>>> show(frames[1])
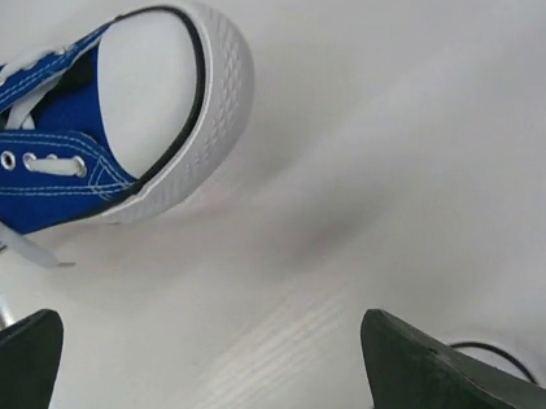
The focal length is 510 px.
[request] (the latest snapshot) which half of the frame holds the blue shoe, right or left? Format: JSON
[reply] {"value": "left"}
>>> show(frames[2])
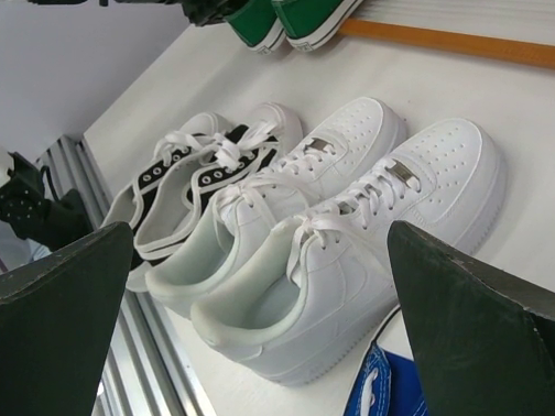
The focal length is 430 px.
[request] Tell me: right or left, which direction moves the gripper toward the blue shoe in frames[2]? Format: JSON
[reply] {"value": "right"}
